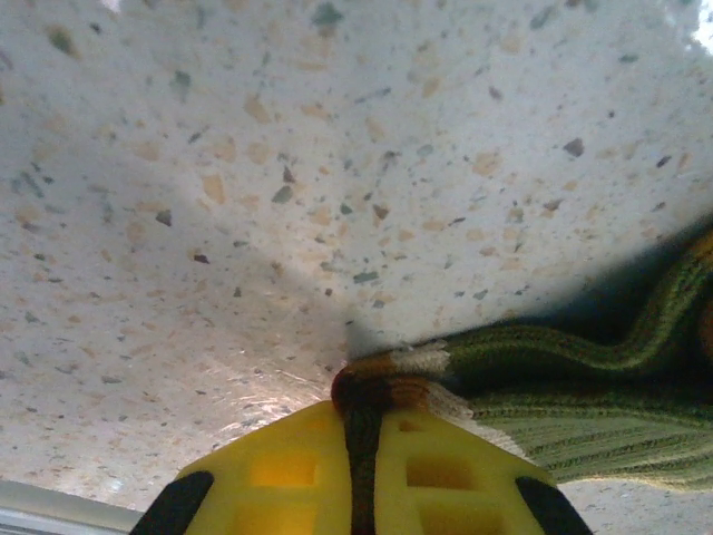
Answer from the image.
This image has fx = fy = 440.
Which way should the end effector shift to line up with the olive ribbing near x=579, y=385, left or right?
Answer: right
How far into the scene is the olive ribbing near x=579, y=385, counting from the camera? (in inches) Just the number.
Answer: 3.4
